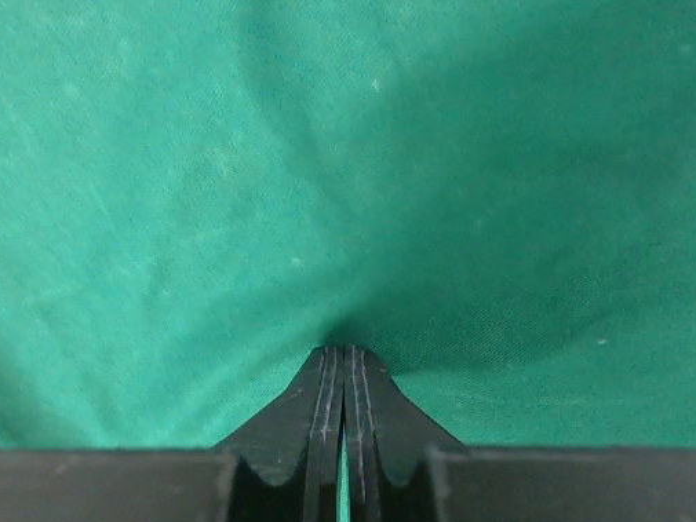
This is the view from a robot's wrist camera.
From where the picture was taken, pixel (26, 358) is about 163 millimetres away.
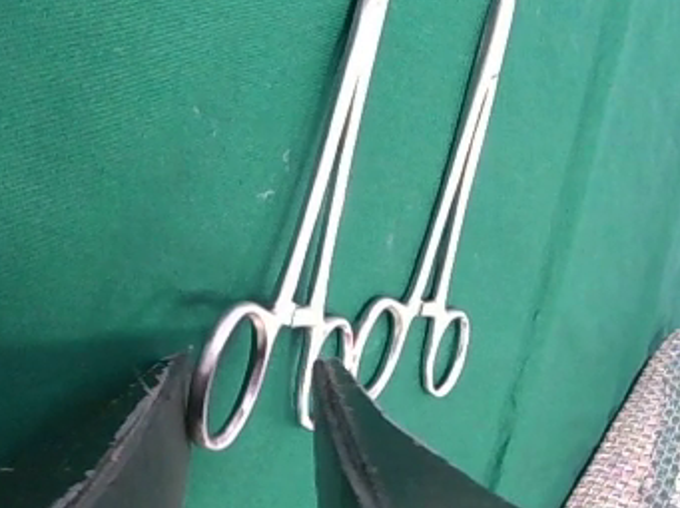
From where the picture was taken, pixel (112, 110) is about 122 millimetres away.
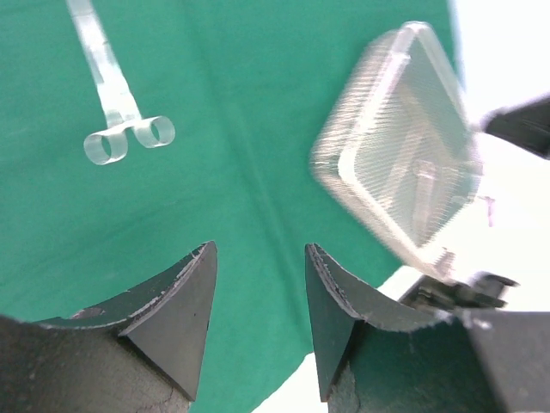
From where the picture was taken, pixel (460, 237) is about 737 millimetres away.
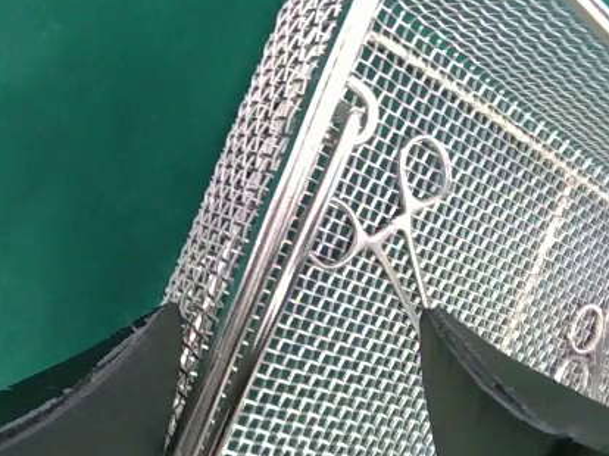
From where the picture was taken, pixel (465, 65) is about 229 millimetres away.
